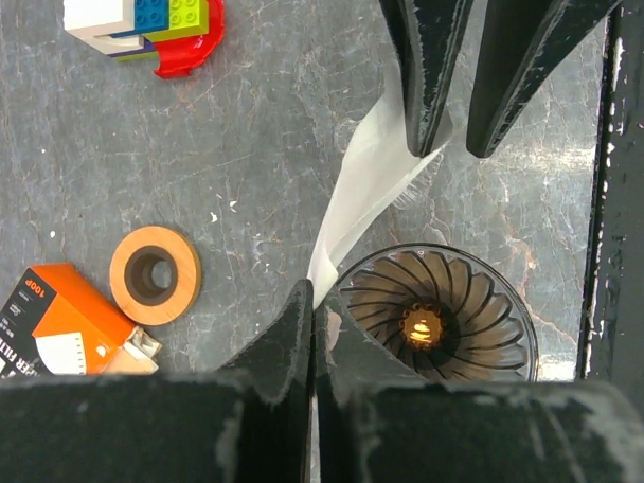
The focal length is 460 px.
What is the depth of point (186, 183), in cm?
48.3
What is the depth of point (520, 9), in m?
0.12
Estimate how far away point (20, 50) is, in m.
0.54
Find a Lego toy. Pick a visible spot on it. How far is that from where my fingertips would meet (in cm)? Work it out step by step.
Where the fingertips would meet: pixel (314, 287), depth ≈ 14.9 cm
Lego toy: pixel (168, 24), depth ≈ 44.1 cm
Forward = object depth - fingertip depth = 44.1 - 14.9 = 29.2 cm
Right of the fingertips ≈ -14.5 cm
Down from the fingertips ≈ -21.7 cm
Total distance = sqrt(forward^2 + right^2 + down^2) = sqrt(29.2^2 + (-14.5)^2 + (-21.7)^2) = 39.2 cm
